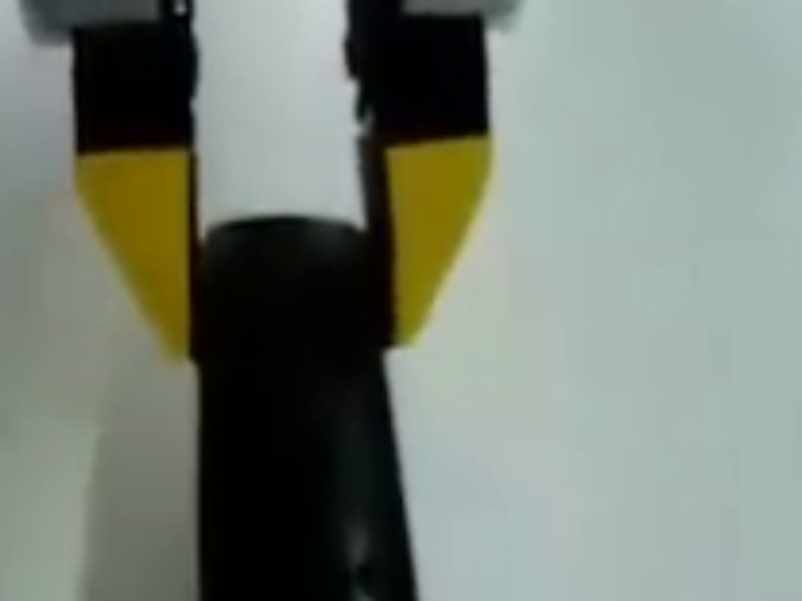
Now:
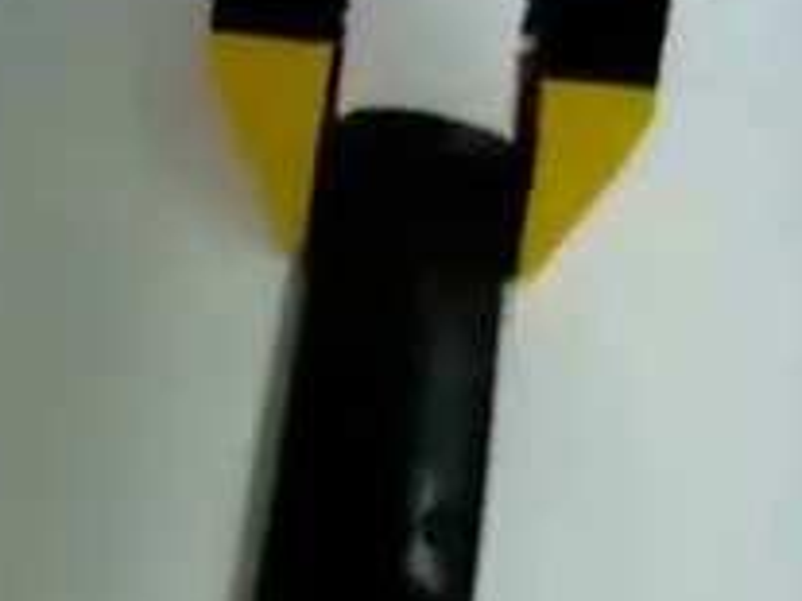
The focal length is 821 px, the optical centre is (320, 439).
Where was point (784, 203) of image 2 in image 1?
hidden
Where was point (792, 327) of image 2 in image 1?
hidden
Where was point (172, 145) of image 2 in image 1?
out of view
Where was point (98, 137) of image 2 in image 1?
out of view
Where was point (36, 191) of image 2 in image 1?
out of view
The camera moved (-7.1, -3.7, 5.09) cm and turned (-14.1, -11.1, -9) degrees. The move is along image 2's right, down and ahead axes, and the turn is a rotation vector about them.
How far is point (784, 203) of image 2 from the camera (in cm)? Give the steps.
Match in image 1: hidden, so can't triangulate
Depth ≈ 17.2 cm
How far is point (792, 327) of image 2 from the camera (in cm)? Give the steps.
Match in image 1: hidden, so can't triangulate
Depth ≈ 16.4 cm
